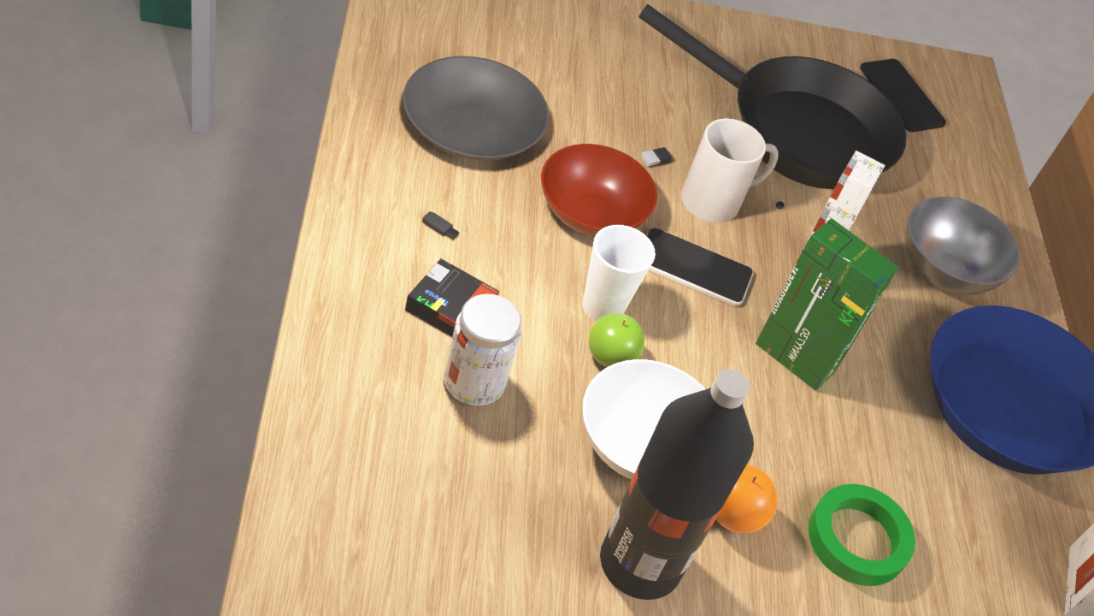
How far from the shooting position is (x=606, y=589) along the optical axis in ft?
4.421

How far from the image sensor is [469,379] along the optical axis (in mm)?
1418

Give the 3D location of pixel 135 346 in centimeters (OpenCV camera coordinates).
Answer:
(-76.6, 7.1, 249.7)

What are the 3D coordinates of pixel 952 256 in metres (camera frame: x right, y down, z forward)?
(0.531, -0.068, 1.756)

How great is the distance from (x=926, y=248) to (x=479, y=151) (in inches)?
23.43

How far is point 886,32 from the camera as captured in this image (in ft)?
11.850

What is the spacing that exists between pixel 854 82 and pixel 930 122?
128mm

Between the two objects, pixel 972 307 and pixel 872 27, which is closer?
pixel 972 307

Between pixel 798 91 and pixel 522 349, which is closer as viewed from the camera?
pixel 522 349

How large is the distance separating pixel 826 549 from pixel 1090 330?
84.5cm

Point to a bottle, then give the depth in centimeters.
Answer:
[679, 488], 119.7 centimeters

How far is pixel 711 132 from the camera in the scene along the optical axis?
168.3 centimetres

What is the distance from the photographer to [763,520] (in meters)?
1.386

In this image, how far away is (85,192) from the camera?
8.878 feet

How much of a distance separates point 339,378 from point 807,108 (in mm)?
822

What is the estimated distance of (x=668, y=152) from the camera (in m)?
1.760

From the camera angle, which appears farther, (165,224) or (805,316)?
(165,224)

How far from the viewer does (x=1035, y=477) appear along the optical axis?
1551 millimetres
